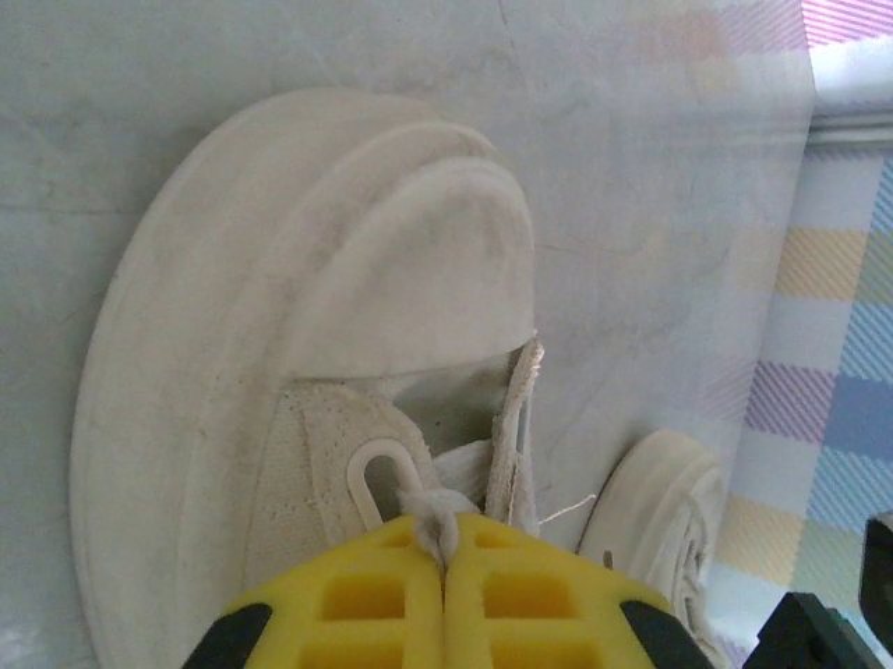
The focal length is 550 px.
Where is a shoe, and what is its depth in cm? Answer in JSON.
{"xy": [317, 314], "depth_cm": 8.6}
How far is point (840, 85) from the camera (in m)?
0.600
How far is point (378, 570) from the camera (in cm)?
7.1
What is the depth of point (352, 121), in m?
0.096
